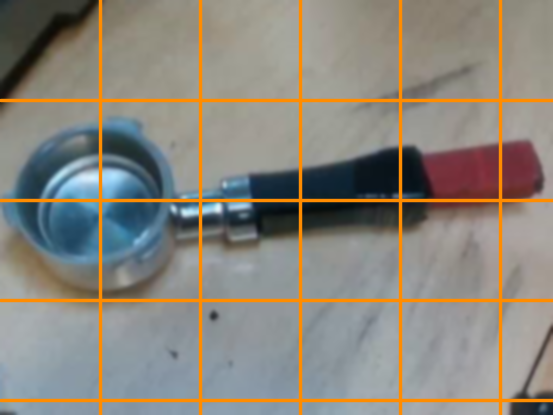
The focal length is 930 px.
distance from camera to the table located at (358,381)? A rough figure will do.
Around 0.36 m.
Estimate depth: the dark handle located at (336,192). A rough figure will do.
0.37 m from the camera.
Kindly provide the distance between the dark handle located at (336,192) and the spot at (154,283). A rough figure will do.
Looks like 0.08 m.
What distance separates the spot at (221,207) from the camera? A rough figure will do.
Roughly 0.37 m from the viewpoint.
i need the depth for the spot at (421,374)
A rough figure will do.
Roughly 0.36 m from the viewpoint.
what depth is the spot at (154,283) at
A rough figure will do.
0.37 m.
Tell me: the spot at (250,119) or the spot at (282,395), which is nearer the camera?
Closer: the spot at (282,395)
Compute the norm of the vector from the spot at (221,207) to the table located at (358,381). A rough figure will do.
About 0.09 m, straight-line.
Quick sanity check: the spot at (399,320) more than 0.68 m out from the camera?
no
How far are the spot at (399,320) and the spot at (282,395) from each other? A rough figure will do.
I'd say 0.06 m.
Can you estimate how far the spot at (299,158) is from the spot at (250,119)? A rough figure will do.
Around 0.03 m.
